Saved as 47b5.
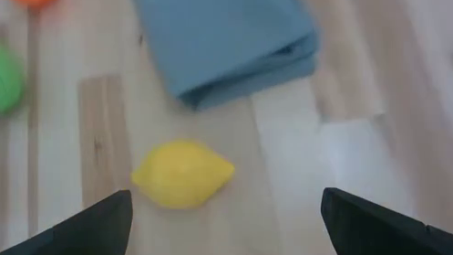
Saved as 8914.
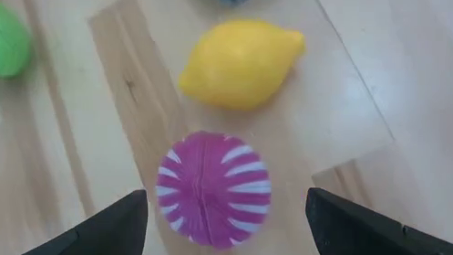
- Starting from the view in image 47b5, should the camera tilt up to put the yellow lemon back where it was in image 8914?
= no
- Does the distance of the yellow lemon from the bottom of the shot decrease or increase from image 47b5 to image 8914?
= increase
